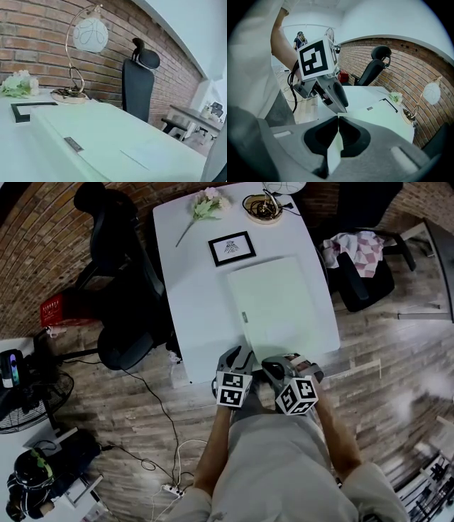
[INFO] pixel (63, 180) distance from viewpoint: 0.13 metres
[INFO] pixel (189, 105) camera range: 2.67 metres
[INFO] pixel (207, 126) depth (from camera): 1.25 metres
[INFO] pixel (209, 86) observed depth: 2.55 metres
